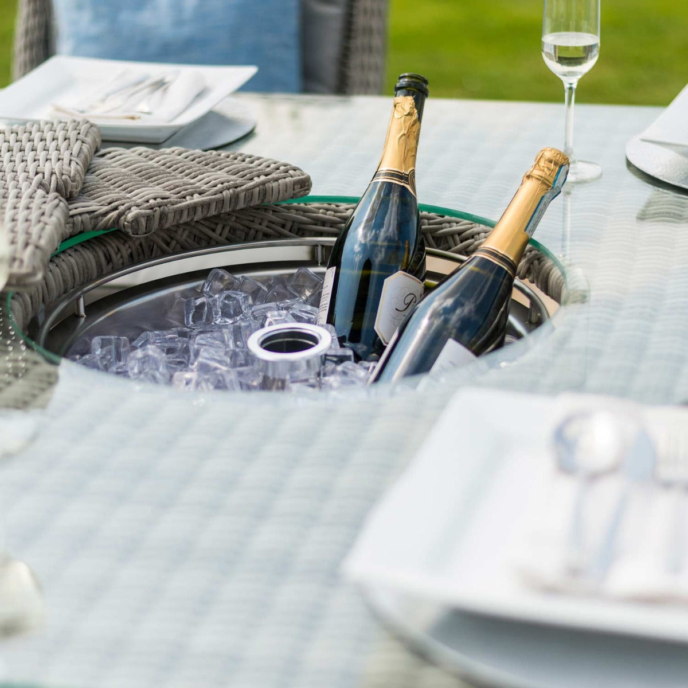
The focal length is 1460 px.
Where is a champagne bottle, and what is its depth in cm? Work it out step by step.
Position in the image: (381, 241)
Opposite edges: (356, 356), (416, 75)
Size in pixels = √((416 − 356)² + (356 − 75)²) = 287 px
Real size ≈ 25.8 cm
Distance from the camera = focal length × real size ÷ size in pixels = 1460 × 25.8 ÷ 287 = 131.2 cm
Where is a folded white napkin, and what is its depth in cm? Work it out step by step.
Position in the image: (155, 102)
Opposite edges: (54, 114), (204, 89)
Size in pixels = √((204 − 54)² + (114 − 89)²) = 152 px
Real size ≈ 16.3 cm
Distance from the camera = focal length × real size ÷ size in pixels = 1460 × 16.3 ÷ 152 = 156.6 cm
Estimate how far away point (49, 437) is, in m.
1.016
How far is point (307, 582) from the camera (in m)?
0.917
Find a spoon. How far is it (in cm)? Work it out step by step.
Position in the image: (586, 464)
Opposite edges: (571, 573), (595, 410)
Size in pixels = √((595 − 571)² + (573 − 410)²) = 165 px
Real size ≈ 10.6 cm
Distance from the camera = focal length × real size ÷ size in pixels = 1460 × 10.6 ÷ 165 = 93.8 cm
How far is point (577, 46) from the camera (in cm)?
138.3
